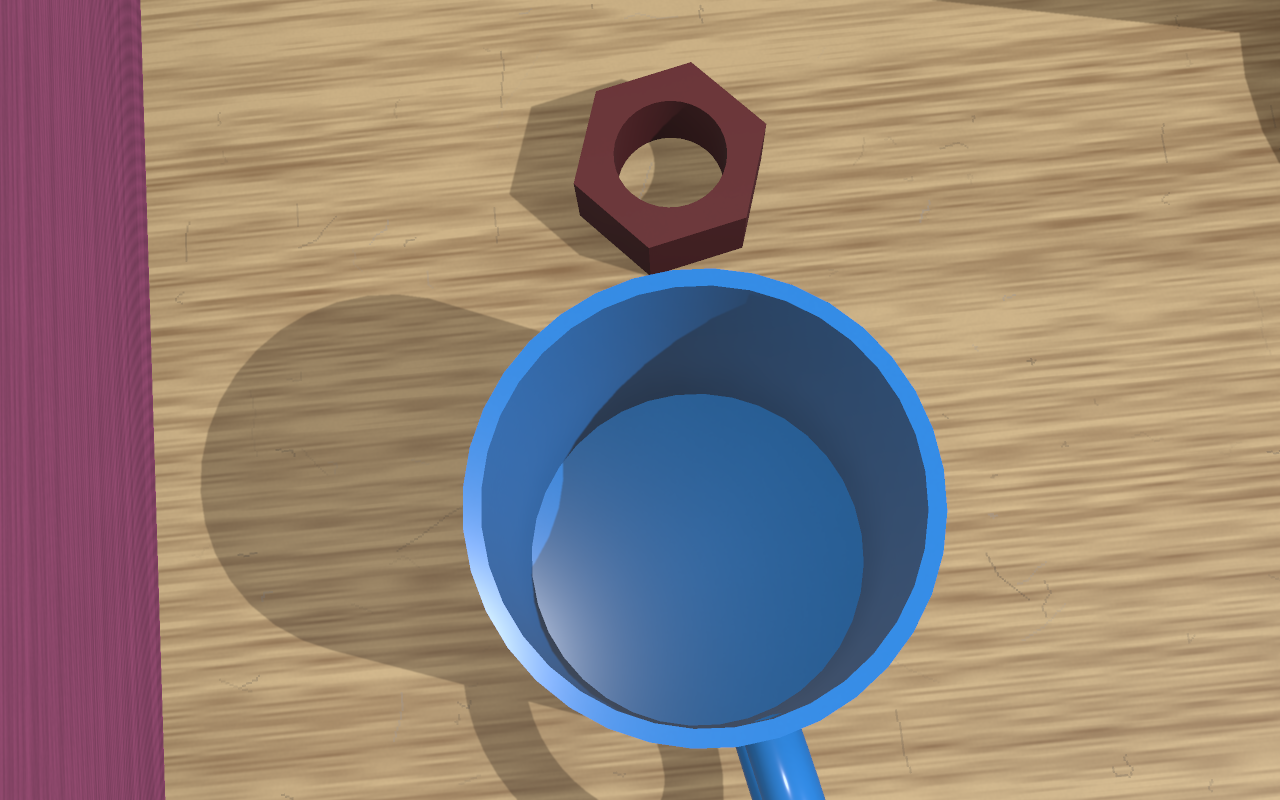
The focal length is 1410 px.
Check: the surface at (408, 714) nearer than 52cm to camera?
=> yes
Check: the nut at pixel (651, 119) nearer than 15cm to camera?
=> no
Check: the surface at (592, 279) nearer than 18cm to camera?
=> no
Check: the surface at (737, 256) nearer than 20cm to camera?
=> no
Check: the surface at (583, 439) nearer than 10cm to camera?
=> no
Check: the surface at (552, 610) nearer than 10cm to camera?
=> no
What's the camera depth reading for the surface at (927, 554) (centimeters)? Answer in a sentence.
=> It's 22.4cm away.
Give me the depth of the surface at (120, 654). Measure in centimeters. Tell me briefly.
=> Close to 28.5cm.
